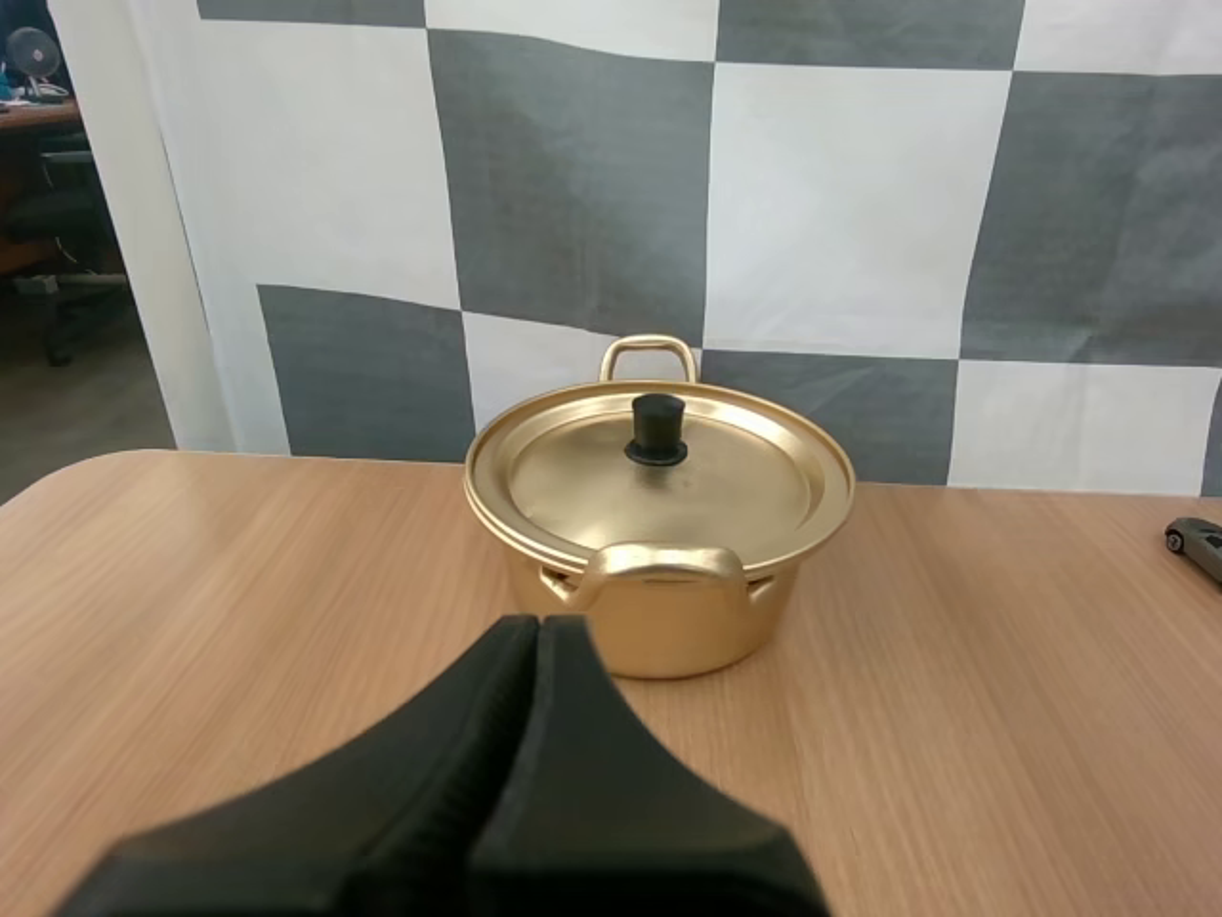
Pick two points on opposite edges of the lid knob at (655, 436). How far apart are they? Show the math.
Actual span: about 3.1 cm
Edges: (655, 394), (655, 465)
Span in pixels = 465 - 394 = 71 px
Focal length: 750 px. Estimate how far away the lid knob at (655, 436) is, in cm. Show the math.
Distance = focal length * actual span / span in pixels = 750 * 3.1 / 71 = 32.7 cm
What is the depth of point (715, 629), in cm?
29.0
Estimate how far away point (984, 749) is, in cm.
28.3
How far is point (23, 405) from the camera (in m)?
2.218
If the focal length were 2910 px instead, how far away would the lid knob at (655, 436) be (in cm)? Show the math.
Distance = focal length * actual span / span in pixels = 2910 * 3.1 / 71 = 127.1 cm
